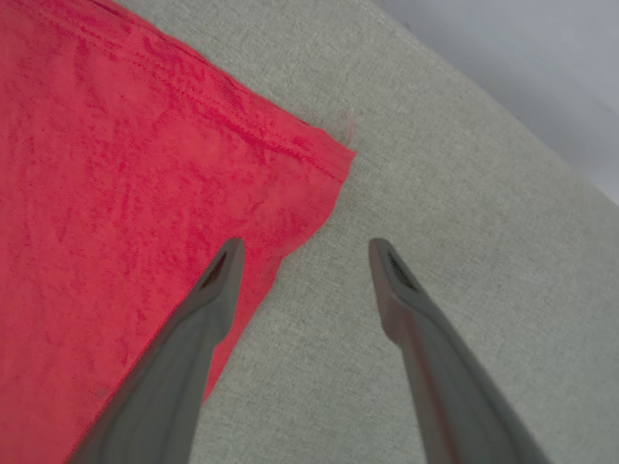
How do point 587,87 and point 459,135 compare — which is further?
point 587,87

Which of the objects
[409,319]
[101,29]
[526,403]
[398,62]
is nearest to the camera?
[409,319]

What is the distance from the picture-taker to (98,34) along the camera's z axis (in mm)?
134

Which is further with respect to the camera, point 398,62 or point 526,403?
point 526,403

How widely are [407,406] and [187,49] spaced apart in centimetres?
22.8

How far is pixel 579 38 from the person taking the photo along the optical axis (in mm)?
270

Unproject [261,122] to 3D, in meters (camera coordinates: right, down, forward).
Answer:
(-0.023, -0.054, 0.153)

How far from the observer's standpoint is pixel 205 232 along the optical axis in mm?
152

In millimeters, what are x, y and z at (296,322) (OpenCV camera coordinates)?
(-7, 48, 169)

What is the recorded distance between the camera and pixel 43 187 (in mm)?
136

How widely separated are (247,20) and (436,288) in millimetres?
173

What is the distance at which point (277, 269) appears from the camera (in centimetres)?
16.2

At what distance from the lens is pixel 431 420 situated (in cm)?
6.4

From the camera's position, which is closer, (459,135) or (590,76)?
(459,135)

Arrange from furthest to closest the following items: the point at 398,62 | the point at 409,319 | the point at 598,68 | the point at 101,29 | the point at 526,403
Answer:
the point at 598,68, the point at 526,403, the point at 398,62, the point at 101,29, the point at 409,319

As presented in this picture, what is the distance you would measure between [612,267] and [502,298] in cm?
10.0

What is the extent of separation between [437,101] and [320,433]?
0.654 feet

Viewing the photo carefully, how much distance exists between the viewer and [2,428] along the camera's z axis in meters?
0.148

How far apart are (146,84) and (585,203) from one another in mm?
272

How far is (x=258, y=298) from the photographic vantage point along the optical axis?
162mm

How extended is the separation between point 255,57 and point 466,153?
12.6 cm

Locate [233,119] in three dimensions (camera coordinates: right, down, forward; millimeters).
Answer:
(-37, -54, 150)

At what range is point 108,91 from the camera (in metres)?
0.137
